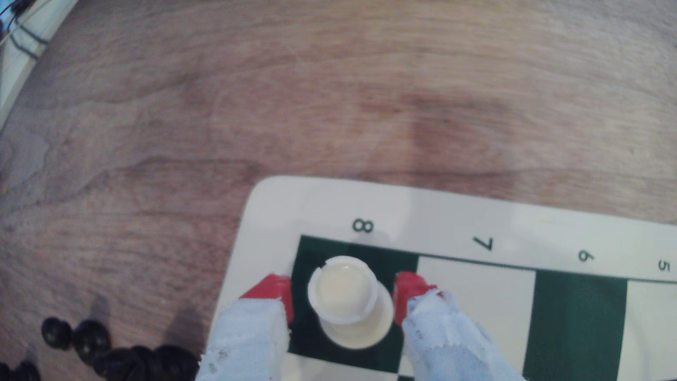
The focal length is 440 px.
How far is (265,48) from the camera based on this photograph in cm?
16.8

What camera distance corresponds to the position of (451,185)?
137 millimetres

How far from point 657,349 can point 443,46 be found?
0.144 metres

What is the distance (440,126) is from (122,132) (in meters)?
0.130

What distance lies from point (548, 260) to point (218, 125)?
0.410ft

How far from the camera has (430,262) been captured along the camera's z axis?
128mm

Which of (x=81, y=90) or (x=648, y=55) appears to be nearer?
(x=648, y=55)

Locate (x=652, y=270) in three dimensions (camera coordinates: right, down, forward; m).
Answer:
(0.105, 0.025, 0.117)

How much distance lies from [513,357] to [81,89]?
226mm

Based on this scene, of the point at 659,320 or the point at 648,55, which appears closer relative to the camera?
the point at 659,320

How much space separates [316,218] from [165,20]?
0.460ft

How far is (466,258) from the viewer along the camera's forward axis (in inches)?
5.00

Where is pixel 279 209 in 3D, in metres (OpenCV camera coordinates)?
(-0.024, 0.003, 0.139)

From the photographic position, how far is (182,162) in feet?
0.492

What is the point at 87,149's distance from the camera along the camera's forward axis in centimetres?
15.9

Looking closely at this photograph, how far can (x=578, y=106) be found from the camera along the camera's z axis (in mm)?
145

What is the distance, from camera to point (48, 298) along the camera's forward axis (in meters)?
0.133

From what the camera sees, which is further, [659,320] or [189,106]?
[189,106]

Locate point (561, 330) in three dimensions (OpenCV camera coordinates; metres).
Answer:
(0.063, 0.040, 0.114)

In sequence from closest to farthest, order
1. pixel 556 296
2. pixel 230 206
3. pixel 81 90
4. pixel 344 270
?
pixel 344 270 → pixel 556 296 → pixel 230 206 → pixel 81 90

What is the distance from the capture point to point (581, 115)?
0.471ft

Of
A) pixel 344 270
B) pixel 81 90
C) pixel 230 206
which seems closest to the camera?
pixel 344 270

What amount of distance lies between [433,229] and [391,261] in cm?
1.6
